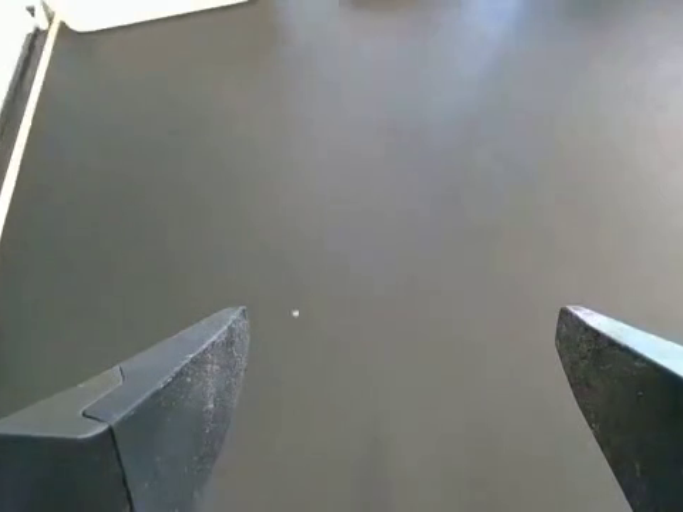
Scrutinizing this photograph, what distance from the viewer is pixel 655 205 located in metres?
0.247

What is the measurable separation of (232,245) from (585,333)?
22.2 centimetres

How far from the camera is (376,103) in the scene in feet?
1.045

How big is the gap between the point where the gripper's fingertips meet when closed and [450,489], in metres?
0.129

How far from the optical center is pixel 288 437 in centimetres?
22.3

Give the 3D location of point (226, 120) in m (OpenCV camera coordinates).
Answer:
(-0.080, -0.096, 0.334)

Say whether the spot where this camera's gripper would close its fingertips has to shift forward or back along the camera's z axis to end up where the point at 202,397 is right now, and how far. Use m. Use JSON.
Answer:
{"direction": "back", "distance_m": 0.024}

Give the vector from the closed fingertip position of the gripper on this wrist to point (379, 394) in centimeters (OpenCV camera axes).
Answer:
(0.1, 4.9, 11.6)

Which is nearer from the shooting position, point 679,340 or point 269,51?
point 679,340

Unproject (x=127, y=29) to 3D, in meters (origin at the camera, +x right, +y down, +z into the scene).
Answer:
(-0.183, -0.195, 0.409)

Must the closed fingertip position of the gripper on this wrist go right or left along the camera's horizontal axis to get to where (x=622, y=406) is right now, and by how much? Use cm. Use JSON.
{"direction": "right", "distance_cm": 3.4}

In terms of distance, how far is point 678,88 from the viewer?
0.283 m

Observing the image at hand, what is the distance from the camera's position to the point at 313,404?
0.228 metres

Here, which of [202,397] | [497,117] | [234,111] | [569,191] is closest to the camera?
[202,397]

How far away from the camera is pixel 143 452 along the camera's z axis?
67 millimetres

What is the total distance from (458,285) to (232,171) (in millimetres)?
164

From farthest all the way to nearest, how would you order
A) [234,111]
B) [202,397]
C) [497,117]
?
[234,111], [497,117], [202,397]

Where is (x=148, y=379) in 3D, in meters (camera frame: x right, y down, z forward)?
(-0.029, 0.019, 0.072)

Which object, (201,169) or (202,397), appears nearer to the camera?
(202,397)

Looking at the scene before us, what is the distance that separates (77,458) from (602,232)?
0.260 metres

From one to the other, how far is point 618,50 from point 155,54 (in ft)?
1.151

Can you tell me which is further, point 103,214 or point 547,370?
point 103,214

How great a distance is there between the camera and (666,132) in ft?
0.881

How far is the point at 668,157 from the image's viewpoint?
0.854ft

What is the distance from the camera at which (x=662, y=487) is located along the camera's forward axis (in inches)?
2.84

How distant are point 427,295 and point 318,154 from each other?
0.399 feet

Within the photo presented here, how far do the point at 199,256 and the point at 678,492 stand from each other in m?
0.255
